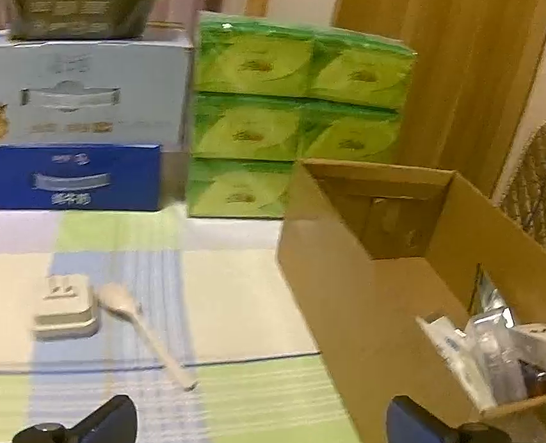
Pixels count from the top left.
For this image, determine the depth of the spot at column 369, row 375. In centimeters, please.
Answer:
Looks like 34.0 cm.
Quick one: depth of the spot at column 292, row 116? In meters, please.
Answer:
Looks like 0.562 m.
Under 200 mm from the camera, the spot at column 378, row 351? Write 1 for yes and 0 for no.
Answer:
0
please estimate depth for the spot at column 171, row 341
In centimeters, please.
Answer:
It's roughly 41.4 cm from the lens.
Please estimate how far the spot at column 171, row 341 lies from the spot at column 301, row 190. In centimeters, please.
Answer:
About 19.1 cm, straight-line.
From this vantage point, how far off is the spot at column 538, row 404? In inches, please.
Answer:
I'd estimate 9.4 in.
